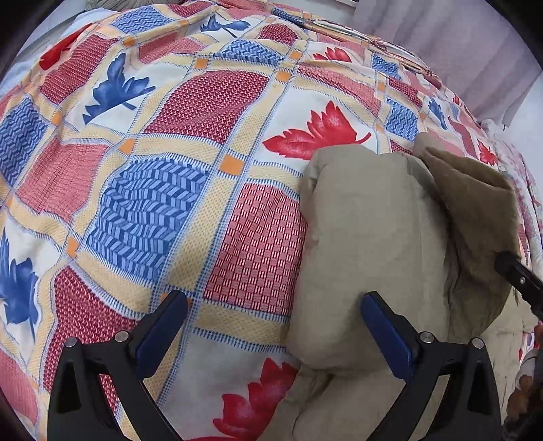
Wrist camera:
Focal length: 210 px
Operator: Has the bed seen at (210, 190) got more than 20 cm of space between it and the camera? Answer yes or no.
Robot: no
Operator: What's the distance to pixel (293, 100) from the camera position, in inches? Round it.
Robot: 9 in
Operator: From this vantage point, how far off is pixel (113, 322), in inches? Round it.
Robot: 4 in
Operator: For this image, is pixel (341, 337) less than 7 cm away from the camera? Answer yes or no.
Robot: no
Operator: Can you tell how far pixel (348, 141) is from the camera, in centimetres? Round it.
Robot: 23 cm
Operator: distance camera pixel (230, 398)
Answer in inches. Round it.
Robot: 4 in
